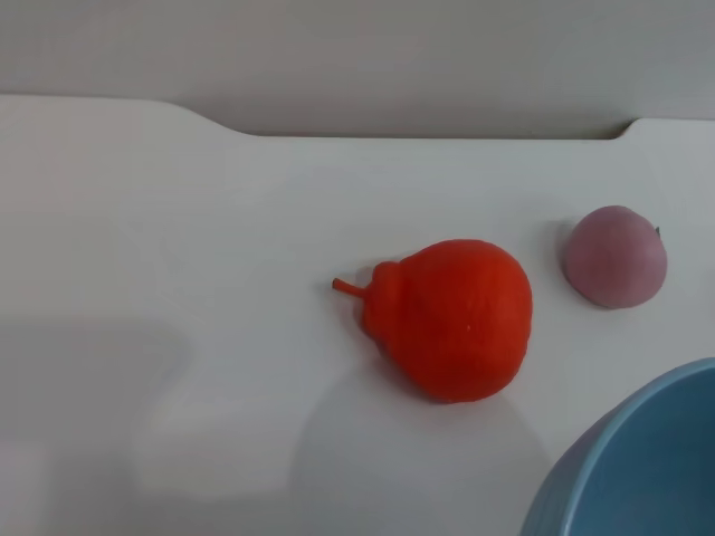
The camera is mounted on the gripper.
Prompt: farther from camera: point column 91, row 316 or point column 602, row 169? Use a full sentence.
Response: Measured from the camera, the farther of point column 91, row 316 and point column 602, row 169 is point column 602, row 169.

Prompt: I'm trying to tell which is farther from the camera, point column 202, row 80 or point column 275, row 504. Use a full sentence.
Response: When point column 202, row 80 and point column 275, row 504 are compared by camera distance, the farther is point column 202, row 80.

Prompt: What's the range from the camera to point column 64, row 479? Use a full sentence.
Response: Looking through the camera, point column 64, row 479 is about 10.7in away.

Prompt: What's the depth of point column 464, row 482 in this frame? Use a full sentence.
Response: From the look of it, point column 464, row 482 is 13.4in from the camera.

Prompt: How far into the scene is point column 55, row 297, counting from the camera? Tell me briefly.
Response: Point column 55, row 297 lies at roughly 12.1in from the camera.

